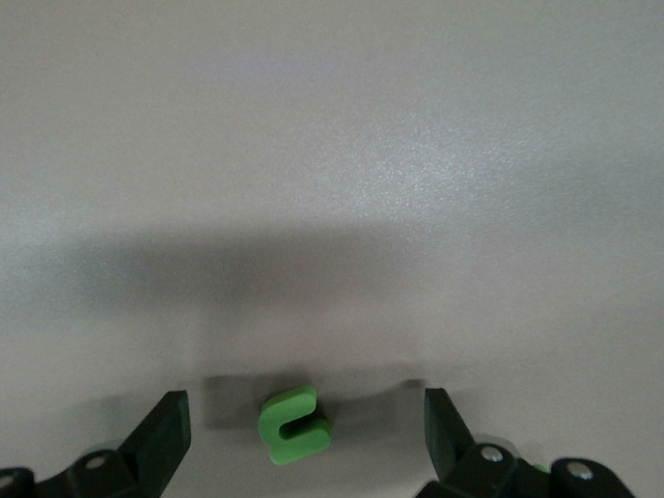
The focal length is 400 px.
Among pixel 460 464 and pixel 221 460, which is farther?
pixel 221 460

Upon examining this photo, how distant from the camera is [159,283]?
0.15m

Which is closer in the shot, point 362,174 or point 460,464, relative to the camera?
point 460,464

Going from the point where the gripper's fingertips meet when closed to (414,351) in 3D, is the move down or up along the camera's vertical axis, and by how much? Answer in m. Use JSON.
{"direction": "up", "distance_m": 0.021}

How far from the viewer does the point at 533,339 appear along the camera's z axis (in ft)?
0.51

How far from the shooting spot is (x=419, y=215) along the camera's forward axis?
15.2 cm

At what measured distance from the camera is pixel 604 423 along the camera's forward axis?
157 millimetres

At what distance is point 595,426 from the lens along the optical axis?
0.16m

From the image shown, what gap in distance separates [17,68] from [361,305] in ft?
0.51

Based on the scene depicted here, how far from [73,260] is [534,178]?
7.01 inches

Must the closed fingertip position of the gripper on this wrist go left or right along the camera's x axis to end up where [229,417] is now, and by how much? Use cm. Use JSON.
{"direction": "left", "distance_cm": 3.0}

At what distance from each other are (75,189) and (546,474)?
0.18 meters

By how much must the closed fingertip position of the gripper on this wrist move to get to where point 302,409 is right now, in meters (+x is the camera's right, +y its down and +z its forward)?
(-0.001, -0.001, -0.015)

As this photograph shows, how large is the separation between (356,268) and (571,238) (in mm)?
83

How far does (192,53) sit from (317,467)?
6.50 inches

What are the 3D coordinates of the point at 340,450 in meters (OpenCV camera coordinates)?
(0.003, 0.079, 0.157)

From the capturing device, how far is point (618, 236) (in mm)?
153

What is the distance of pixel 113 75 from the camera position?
0.484 feet

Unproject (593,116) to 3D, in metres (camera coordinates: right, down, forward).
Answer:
(0.098, -0.051, 0.150)

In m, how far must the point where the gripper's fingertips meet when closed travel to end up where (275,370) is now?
0.02

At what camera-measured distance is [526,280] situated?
0.504 feet

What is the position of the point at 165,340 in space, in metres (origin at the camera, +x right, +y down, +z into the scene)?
(-0.065, 0.035, 0.153)

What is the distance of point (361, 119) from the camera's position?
0.490 feet
